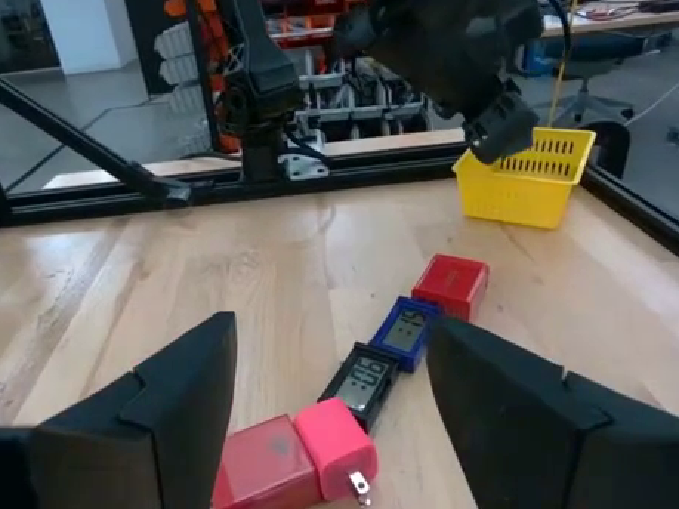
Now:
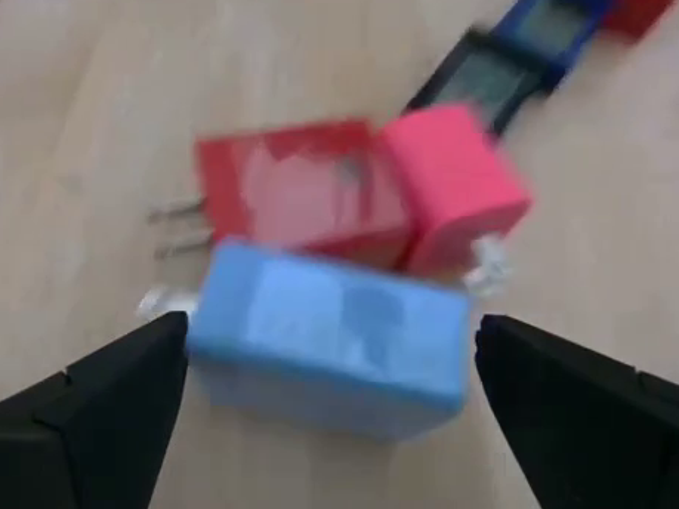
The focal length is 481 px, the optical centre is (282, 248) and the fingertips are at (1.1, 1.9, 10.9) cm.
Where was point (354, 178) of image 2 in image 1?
[281, 450]
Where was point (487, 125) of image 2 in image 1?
[367, 401]
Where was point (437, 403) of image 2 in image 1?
out of view
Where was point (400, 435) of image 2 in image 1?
out of view
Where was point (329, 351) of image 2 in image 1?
out of view
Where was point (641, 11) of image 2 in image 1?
[457, 316]
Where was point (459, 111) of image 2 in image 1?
[335, 401]
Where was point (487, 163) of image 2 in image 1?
[348, 429]
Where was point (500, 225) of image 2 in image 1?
[357, 463]
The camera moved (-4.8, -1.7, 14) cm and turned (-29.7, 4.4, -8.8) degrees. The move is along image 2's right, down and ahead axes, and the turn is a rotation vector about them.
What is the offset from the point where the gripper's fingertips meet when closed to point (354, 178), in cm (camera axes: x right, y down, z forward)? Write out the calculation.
Same point in image 1: (281, 450)
Lens distortion: small
Corrected for the turn = (281, 450) rotated by (29.7, -4.4, 8.8) degrees = (234, 186)
Shift in x = 234 - 354 = -120 px
Pixels from centre = 234 - 282 = -48 px
Depth = (focal length * move right - pixels from centre * move ahead) / shift = (481 * (-4.8) - (-48) * 14) / (-120) = (-2308.8 - (-672)) / (-120) = -1636.8 / (-120) = 13.6 cm
Right of the camera = (x - centre x) * depth / focal length = (354 - 282) * 13.6 / 481 = 2.0 cm
Down from the camera = (y - centre y) * depth / focal length = (178 - 248) * 13.6 / 481 = -2.0 cm
Offset = (right, down, depth) - fingertips = (2.0, -2.0, 13.6) - (1.1, 1.9, 10.9) = (0.9, -3.9, 2.7) cm
Would closing now pinch that exact spot? no
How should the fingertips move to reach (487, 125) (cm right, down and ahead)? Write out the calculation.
Same point in image 1: (367, 401)
Lens distortion: small
Corrected for the turn = (367, 401) rotated by (29.7, -4.4, 8.8) degrees = (322, 154)
Shift in x = 322 - 487 = -165 px
Pixels from centre = 322 - 282 = 40 px
Depth = (focal length * move right - pixels from centre * move ahead) / shift = (481 * (-4.8) - 40 * 14) / (-165) = (-2308.8 - 560) / (-165) = -2868.8 / (-165) = 17.4 cm
Right of the camera = (x - centre x) * depth / focal length = (487 - 282) * 17.4 / 481 = 7.4 cm
Down from the camera = (y - centre y) * depth / focal length = (125 - 248) * 17.4 / 481 = -4.4 cm
Offset = (right, down, depth) - fingertips = (7.4, -4.4, 17.4) - (1.1, 1.9, 10.9) = (6.3, -6.3, 6.5) cm
Would closing now pinch that exact spot? no
